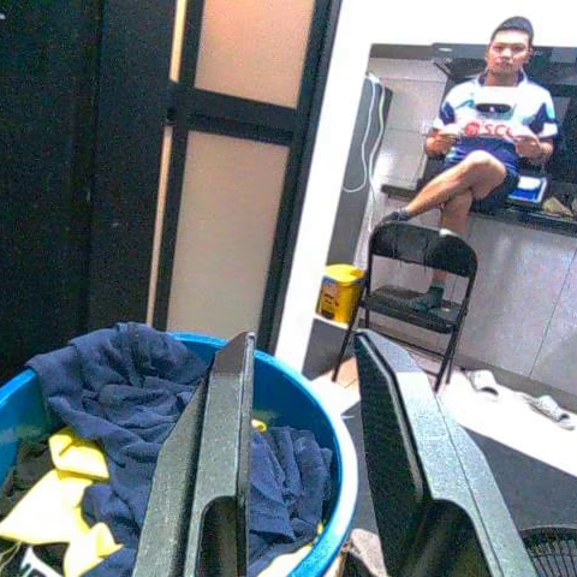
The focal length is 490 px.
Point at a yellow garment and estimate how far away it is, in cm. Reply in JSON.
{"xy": [76, 456], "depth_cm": 41.1}
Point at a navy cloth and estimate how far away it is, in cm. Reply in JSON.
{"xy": [122, 385], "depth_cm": 46.6}
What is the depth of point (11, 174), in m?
0.424
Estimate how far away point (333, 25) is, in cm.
111.7
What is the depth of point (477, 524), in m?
0.064
